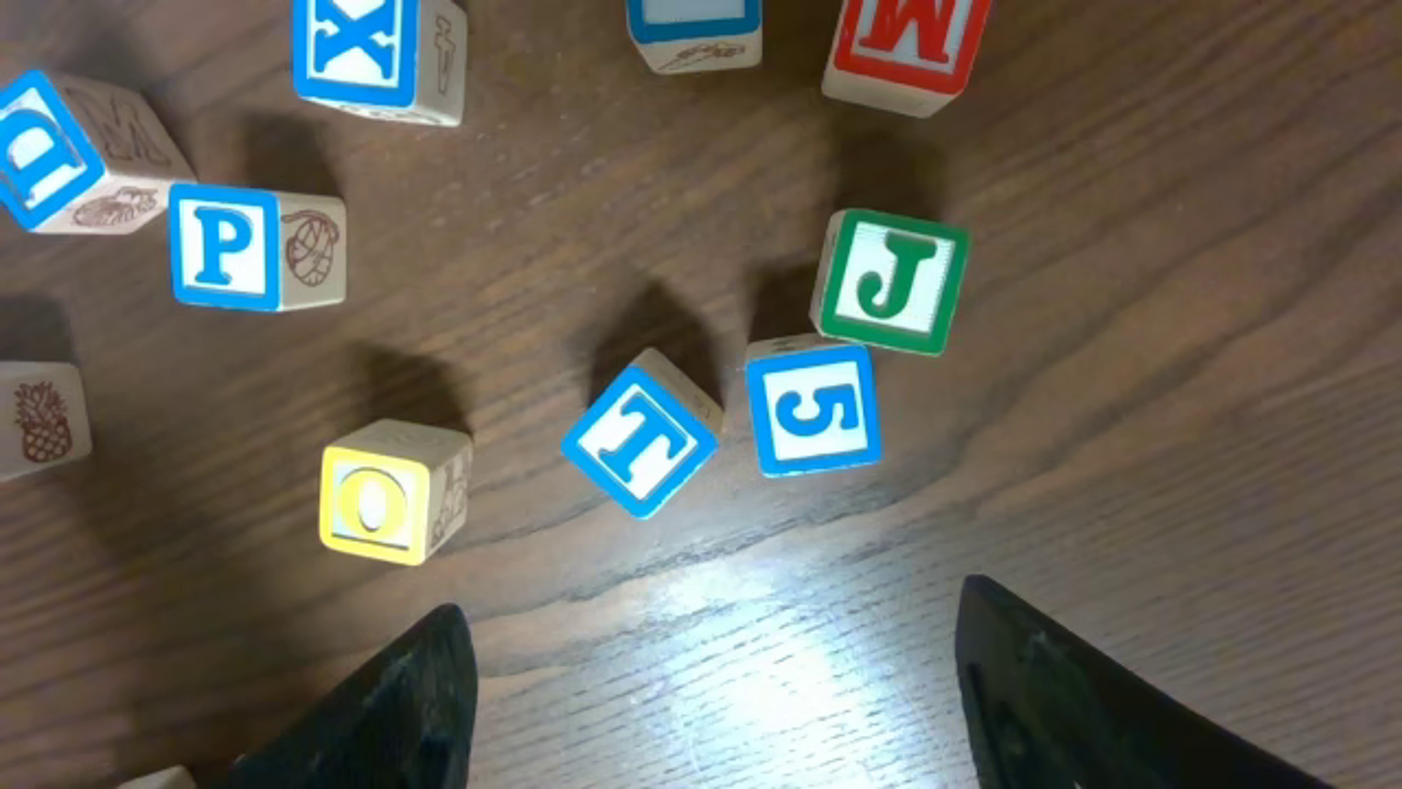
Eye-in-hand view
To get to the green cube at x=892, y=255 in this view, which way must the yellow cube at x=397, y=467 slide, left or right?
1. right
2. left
1. right

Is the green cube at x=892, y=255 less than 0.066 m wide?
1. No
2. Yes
2. Yes

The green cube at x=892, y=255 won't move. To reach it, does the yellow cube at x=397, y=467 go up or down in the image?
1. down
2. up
2. up

